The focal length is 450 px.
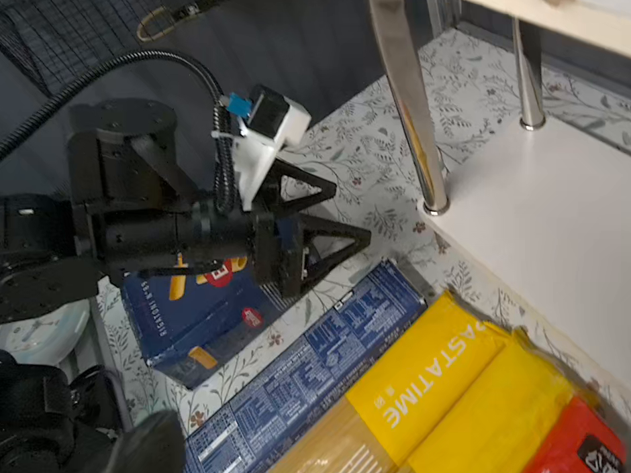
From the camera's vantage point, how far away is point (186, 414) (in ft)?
1.786

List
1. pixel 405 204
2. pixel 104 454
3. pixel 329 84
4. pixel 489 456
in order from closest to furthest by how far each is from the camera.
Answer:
pixel 104 454
pixel 489 456
pixel 405 204
pixel 329 84

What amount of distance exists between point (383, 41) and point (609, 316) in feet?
0.933

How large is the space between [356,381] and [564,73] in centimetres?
51.4

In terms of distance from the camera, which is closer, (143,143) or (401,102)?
(143,143)

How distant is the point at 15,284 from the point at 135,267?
69mm

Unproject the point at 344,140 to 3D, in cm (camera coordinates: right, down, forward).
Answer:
(5.0, -14.3, 70.6)

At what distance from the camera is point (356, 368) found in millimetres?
464

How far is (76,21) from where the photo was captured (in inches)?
22.73

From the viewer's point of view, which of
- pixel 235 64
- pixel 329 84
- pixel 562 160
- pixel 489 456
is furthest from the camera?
pixel 329 84

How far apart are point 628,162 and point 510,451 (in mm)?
294

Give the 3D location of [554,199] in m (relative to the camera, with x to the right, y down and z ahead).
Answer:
(0.249, -0.035, 0.429)

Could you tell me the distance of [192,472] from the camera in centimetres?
46.9

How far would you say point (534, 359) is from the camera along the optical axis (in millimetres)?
396

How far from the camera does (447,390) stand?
16.30 inches

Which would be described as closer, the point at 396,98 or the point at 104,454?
the point at 104,454

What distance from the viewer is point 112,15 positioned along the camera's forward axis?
0.586 metres

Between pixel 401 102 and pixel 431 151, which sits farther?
pixel 431 151

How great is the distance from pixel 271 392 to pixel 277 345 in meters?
0.073

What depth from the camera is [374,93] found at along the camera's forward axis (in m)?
0.748

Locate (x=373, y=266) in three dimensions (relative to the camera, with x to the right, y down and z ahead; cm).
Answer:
(7.4, 3.2, 55.2)

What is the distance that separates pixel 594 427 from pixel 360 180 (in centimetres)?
40.7

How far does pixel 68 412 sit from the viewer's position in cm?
47.8
